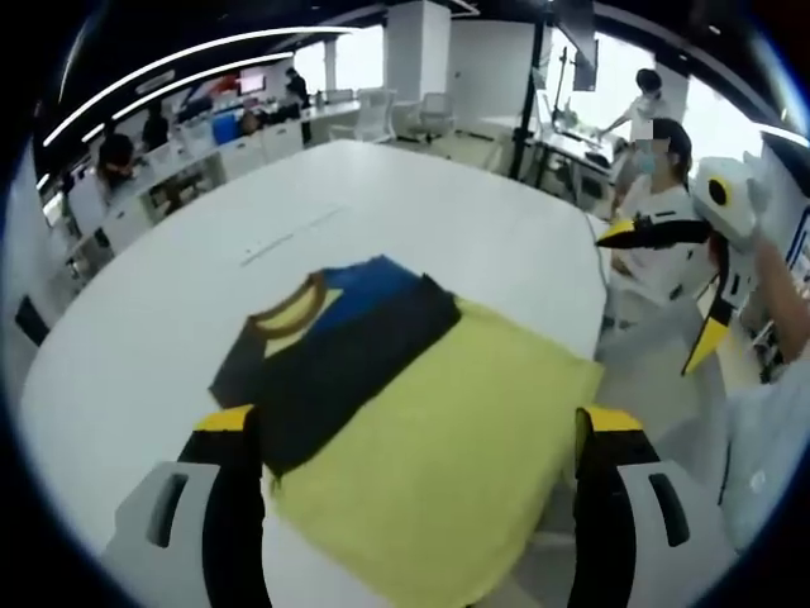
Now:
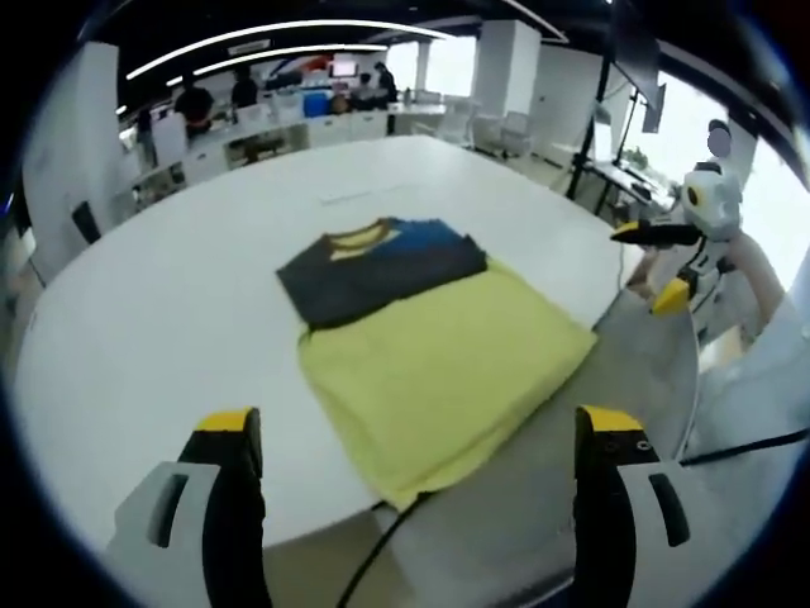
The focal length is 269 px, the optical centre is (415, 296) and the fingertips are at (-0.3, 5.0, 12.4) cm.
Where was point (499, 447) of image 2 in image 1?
[530, 536]
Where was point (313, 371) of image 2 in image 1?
[303, 525]
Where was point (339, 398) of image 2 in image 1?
[346, 549]
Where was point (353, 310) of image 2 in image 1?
[318, 434]
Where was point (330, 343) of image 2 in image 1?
[306, 488]
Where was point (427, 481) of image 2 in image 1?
[470, 594]
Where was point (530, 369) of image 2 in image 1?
[544, 436]
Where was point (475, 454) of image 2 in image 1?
[509, 551]
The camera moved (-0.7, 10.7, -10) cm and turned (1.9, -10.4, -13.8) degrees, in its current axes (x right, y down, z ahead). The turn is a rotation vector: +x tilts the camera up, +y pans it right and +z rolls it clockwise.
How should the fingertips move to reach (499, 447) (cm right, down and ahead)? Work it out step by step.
Match in image 1: (530, 536)
Lens distortion: too large to triangulate
Depth ~ 23.9 cm
Right of the camera ~ 8.7 cm
Down from the camera ~ 15.8 cm
From the fingertips = (right, down, depth) - fingertips = (8.7, 15.8, 23.9) - (-0.3, 5.0, 12.4) = (9.0, 10.8, 11.5) cm
Between the fingers? no
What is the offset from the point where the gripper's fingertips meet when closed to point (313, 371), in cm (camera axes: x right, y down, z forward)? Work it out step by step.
Match in image 1: (303, 525)
Lens distortion: too large to triangulate
Depth ~ 28.1 cm
Right of the camera ~ -11.6 cm
Down from the camera ~ 8.6 cm
From the fingertips = (right, down, depth) - fingertips = (-11.6, 8.6, 28.1) - (-0.3, 5.0, 12.4) = (-11.3, 3.6, 15.7) cm
Between the fingers? no
